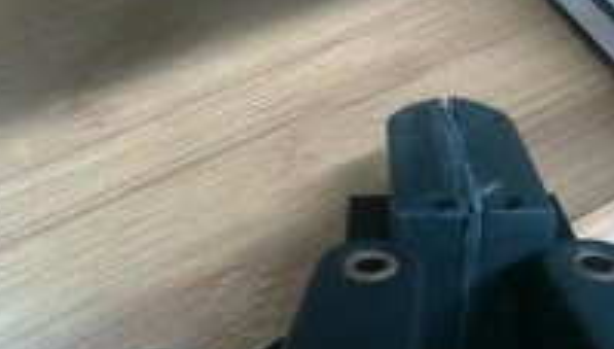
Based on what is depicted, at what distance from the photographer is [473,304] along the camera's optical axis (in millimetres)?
77

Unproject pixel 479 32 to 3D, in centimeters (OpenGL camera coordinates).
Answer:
(3.5, 2.9, -13.3)

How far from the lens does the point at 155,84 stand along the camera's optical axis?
0.138 metres

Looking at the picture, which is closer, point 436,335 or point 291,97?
point 436,335

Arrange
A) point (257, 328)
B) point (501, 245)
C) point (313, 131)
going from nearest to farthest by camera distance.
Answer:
point (501, 245) → point (257, 328) → point (313, 131)

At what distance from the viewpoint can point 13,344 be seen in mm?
111

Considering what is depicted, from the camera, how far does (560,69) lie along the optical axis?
12.5 centimetres

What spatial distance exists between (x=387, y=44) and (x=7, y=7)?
0.088 meters

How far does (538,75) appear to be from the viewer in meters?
0.125

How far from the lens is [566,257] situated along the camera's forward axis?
7.0 cm

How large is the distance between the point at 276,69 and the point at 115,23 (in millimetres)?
40

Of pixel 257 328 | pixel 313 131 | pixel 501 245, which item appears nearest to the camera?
pixel 501 245

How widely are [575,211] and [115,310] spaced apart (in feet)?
0.247

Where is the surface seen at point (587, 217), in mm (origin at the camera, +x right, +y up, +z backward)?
(44, -7, -102)

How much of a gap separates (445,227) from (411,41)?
2.66 inches

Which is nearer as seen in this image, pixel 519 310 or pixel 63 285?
pixel 519 310

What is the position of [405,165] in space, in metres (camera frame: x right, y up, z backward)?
(0.013, 0.001, -0.084)

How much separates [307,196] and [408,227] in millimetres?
42

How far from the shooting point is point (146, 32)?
0.147 m

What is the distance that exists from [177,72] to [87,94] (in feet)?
0.059

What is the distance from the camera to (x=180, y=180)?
0.404 ft

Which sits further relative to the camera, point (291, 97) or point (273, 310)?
point (291, 97)

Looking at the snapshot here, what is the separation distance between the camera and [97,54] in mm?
145
